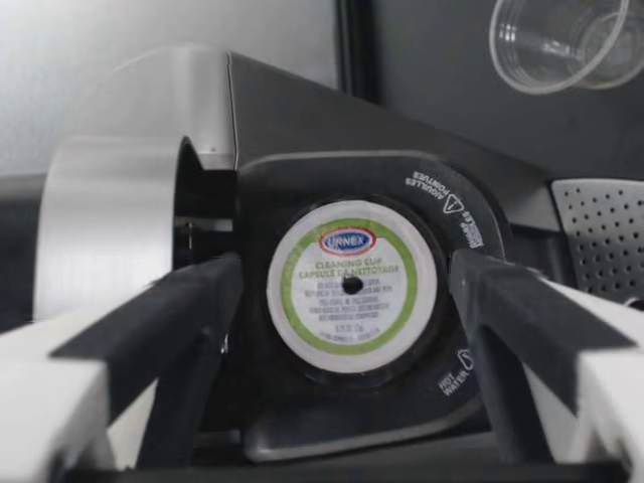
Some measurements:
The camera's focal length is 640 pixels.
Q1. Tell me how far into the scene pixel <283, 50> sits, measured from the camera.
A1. 63.3 cm.

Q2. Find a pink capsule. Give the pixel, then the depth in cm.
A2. Can't see any pink capsule.

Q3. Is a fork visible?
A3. No.

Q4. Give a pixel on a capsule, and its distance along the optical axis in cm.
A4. <352, 286>, 19.2 cm

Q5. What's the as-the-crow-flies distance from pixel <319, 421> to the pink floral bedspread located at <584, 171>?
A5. Can't see any pink floral bedspread.

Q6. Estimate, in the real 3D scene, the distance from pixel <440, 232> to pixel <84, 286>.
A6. 10.0 cm.

